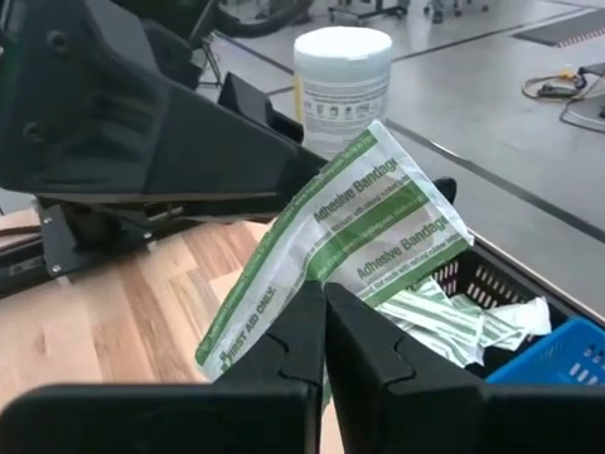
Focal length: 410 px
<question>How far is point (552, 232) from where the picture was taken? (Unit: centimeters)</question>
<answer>~186.3 cm</answer>
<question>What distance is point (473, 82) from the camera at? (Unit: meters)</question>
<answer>~3.249 m</answer>
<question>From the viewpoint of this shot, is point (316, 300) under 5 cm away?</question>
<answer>No</answer>
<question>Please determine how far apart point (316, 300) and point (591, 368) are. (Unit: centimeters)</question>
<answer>~35.6 cm</answer>
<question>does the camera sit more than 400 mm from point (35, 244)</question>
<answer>Yes</answer>
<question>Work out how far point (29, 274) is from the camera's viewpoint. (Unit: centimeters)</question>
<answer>~45.2 cm</answer>
